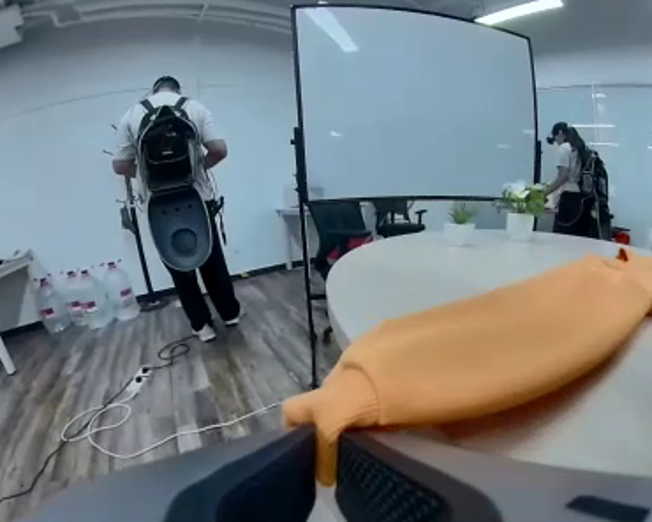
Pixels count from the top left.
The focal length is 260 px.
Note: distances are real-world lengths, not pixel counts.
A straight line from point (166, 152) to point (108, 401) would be 1.34 metres long.
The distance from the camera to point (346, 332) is 0.22 metres.
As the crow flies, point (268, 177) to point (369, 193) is 2.06 metres.
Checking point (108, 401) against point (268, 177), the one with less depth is point (108, 401).
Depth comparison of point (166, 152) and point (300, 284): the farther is point (300, 284).
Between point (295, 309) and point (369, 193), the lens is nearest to point (369, 193).
